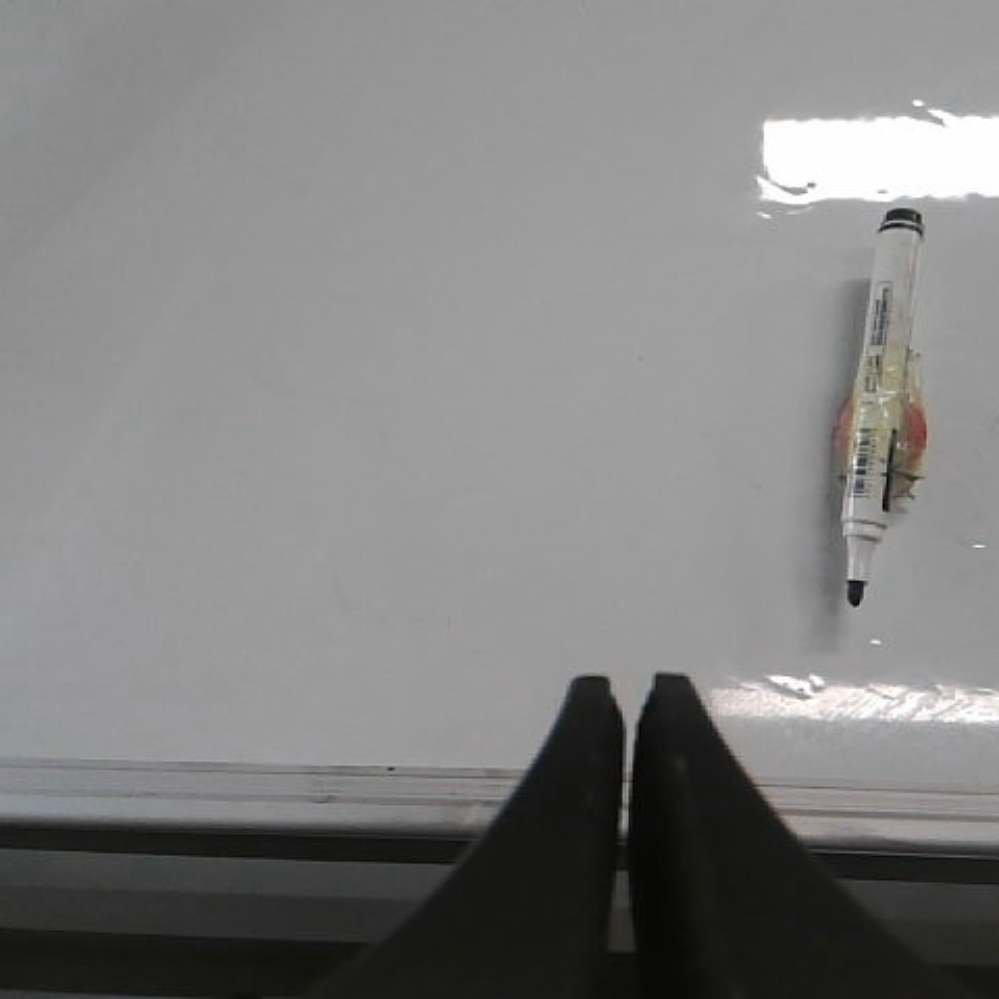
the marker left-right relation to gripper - Right.
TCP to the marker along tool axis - 22 cm.
